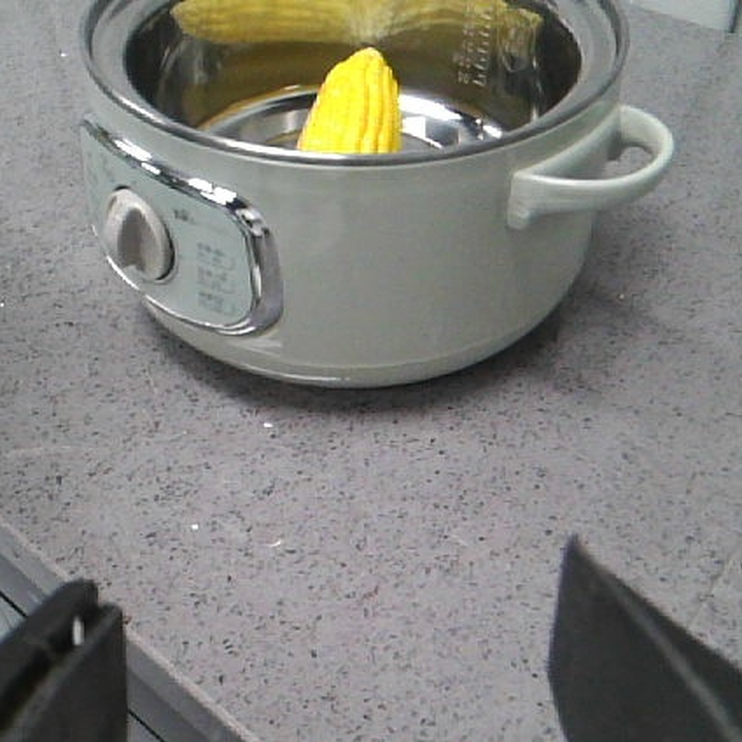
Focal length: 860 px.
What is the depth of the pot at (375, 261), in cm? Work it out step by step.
Physical size: about 22.8 cm
Opposite edges: (90, 194), (644, 194)
Apparent size = 644 - 90 = 554 px
Distance from the camera = focal length * physical size / apparent size = 860 * 22.8 / 554 = 35.4 cm
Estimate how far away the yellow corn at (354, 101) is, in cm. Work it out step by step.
Physical size: about 4.3 cm
Opposite edges: (314, 101), (399, 101)
Apparent size = 399 - 314 = 85 px
Distance from the camera = focal length * physical size / apparent size = 860 * 4.3 / 85 = 43.5 cm
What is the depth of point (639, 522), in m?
0.36
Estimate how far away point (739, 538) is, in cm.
35.6
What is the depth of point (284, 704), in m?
0.31
